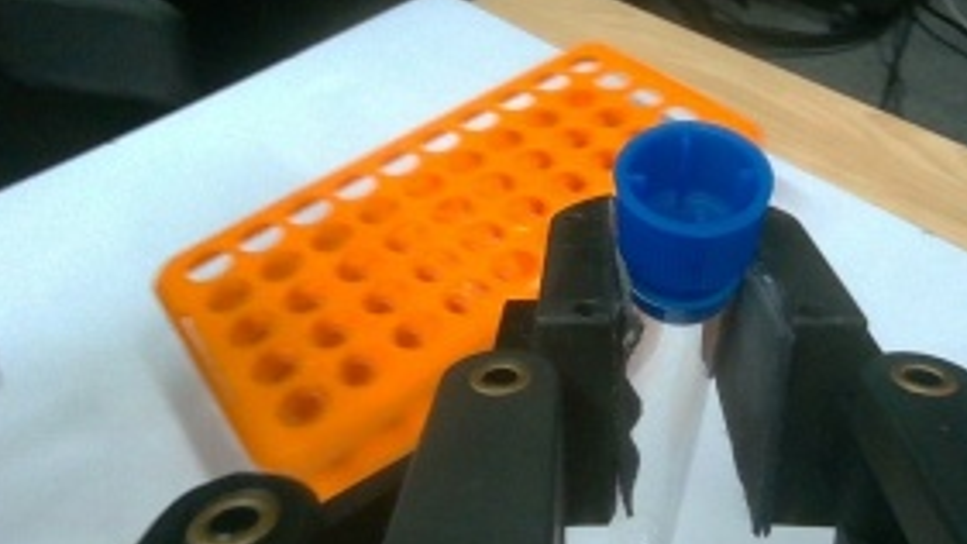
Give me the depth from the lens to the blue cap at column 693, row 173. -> 72 mm
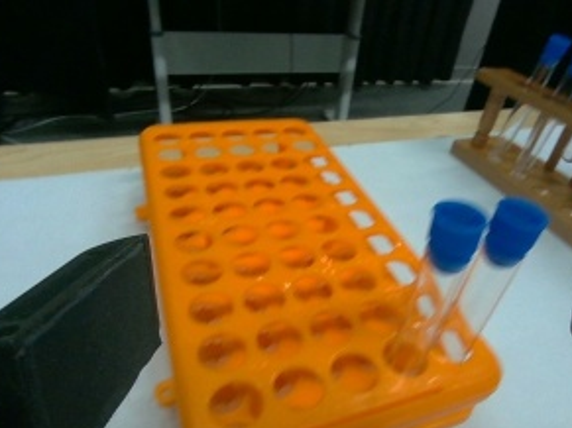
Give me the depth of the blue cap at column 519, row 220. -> 133 mm
